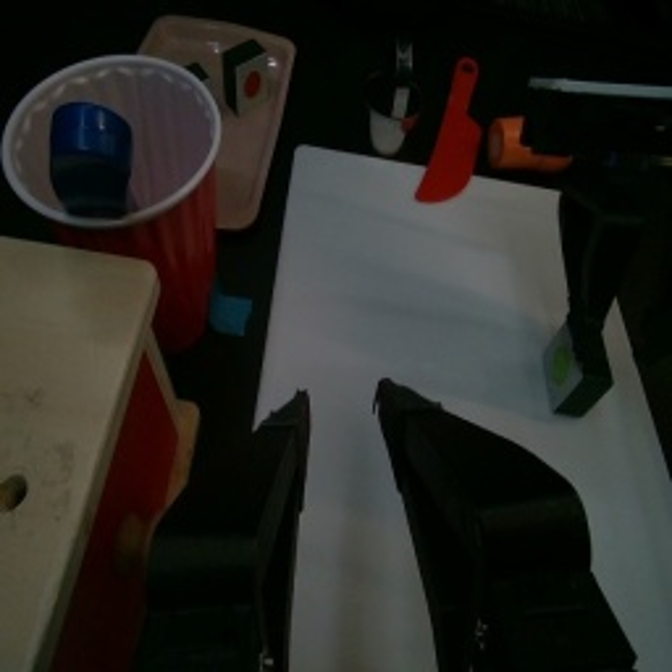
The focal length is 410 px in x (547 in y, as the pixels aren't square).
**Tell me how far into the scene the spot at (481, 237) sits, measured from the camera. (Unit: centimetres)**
Depth: 33.2 cm.

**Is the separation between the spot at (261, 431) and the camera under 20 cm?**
Yes

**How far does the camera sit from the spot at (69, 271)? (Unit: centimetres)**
Looks like 15.7 cm.

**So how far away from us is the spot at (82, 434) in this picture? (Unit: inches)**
Maybe 5.2 in.

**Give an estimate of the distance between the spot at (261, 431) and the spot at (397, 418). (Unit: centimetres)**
The distance is about 4.0 cm.

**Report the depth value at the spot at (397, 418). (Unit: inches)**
Roughly 4.7 in from the viewpoint.

